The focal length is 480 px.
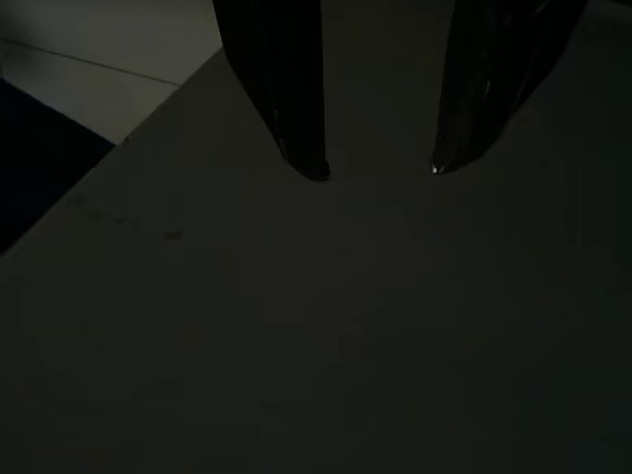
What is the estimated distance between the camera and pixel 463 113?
3.39 inches

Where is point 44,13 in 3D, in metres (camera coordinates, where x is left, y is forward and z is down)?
(0.448, 0.804, -0.369)

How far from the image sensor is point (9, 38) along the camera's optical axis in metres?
0.830

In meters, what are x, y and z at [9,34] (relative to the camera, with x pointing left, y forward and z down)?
(0.520, 0.828, -0.344)

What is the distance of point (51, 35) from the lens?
816 millimetres

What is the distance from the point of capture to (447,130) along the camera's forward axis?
0.096m

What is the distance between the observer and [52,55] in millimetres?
829

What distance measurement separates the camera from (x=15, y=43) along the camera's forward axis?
0.832m

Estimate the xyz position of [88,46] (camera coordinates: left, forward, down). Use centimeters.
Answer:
(38.0, 81.1, -31.8)

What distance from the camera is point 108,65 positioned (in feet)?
2.680

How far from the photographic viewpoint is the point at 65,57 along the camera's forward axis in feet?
2.710

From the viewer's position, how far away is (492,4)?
0.222ft

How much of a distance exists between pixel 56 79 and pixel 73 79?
0.106 ft
